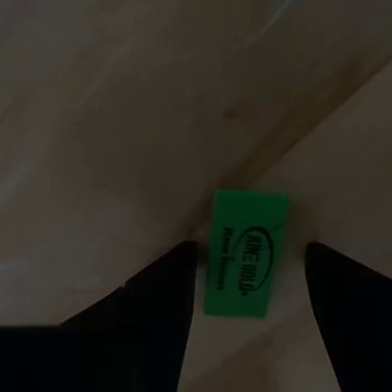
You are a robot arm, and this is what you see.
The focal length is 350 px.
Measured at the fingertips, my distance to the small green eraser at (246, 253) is 0.4cm.
